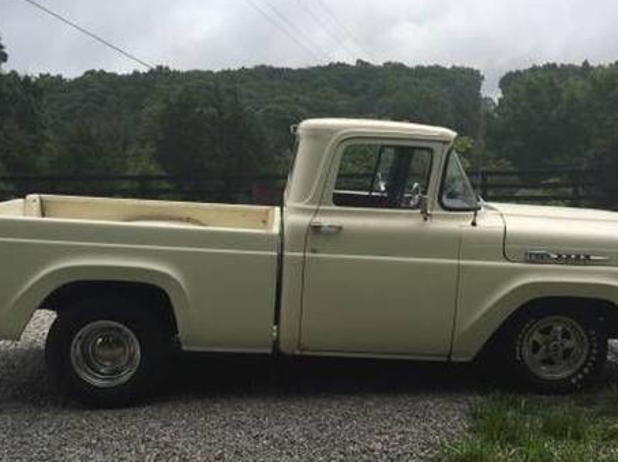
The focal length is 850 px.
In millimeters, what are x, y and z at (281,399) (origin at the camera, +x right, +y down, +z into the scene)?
(-172, 1066, 5296)

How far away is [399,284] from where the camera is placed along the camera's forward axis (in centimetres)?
520

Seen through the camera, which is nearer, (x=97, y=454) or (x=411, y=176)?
(x=97, y=454)

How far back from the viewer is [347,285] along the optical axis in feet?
17.0

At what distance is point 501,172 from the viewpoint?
21107mm

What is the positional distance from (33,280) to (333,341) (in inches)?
72.8

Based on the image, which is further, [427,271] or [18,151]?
[18,151]

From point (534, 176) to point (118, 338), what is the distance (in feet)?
58.5

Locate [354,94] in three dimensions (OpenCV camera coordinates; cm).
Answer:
(139, -420, 2624)

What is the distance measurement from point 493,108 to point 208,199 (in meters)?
21.7

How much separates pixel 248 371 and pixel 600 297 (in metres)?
2.45

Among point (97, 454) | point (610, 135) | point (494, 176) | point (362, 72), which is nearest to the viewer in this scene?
point (97, 454)

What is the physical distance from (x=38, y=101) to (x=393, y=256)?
4964 cm

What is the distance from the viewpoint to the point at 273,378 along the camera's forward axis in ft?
19.0

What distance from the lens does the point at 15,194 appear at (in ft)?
73.6

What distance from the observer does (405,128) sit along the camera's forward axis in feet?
17.8

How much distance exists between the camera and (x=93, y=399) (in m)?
5.13

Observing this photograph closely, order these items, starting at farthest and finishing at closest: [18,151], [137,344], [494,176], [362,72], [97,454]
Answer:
[18,151] > [362,72] > [494,176] > [137,344] > [97,454]

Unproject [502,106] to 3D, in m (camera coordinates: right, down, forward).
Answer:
(9.53, -6.10, 41.60)

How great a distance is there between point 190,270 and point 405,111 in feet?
60.2

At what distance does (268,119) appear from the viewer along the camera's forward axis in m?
26.7

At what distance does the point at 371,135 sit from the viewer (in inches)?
212

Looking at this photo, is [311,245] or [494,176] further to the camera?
[494,176]
